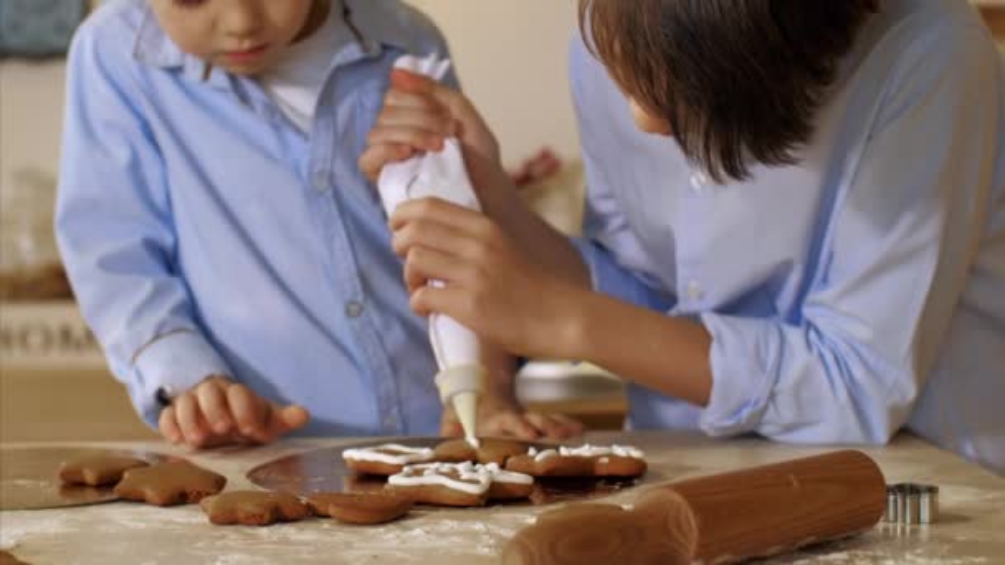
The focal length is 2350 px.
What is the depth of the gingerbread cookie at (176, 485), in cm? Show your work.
Edge pixels: (114, 490), (222, 475)
Real size parallel to the image plane ≈ 6.6 cm
Apparent size = √((222 − 114)² + (490 − 475)²) = 109 px
Distance = focal length × real size / apparent size = 2350 × 6.6 / 109 = 142.3 cm
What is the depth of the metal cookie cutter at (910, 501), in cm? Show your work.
Edge pixels: (886, 505), (939, 505)
Real size parallel to the image plane ≈ 3.0 cm
Apparent size = 939 − 886 = 53 px
Distance = focal length × real size / apparent size = 2350 × 3.0 / 53 = 133.0 cm
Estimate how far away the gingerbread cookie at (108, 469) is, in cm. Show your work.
Edge pixels: (62, 465), (148, 464)
Real size parallel to the image plane ≈ 5.4 cm
Apparent size = √((148 − 62)² + (465 − 464)²) = 86 px
Distance = focal length × real size / apparent size = 2350 × 5.4 / 86 = 147.6 cm
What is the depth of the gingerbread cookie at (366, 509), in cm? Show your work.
Edge pixels: (307, 503), (412, 503)
Real size parallel to the image plane ≈ 6.0 cm
Apparent size = 412 − 307 = 105 px
Distance = focal length × real size / apparent size = 2350 × 6.0 / 105 = 134.3 cm
